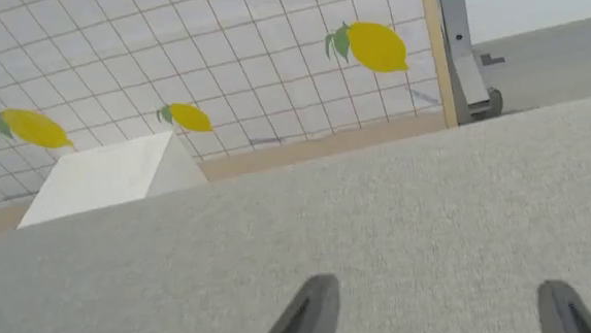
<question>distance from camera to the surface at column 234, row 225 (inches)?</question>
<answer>I'd estimate 13.4 in.</answer>
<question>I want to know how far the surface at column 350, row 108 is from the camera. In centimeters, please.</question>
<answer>It's roughly 87.5 cm from the lens.</answer>
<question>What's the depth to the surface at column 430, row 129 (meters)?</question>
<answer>Somewhere near 0.875 m.</answer>
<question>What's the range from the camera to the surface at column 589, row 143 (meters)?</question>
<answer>0.288 m.</answer>
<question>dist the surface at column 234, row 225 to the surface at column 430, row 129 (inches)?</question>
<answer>Looks like 23.9 in.</answer>
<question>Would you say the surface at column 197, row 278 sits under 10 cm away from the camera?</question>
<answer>no</answer>
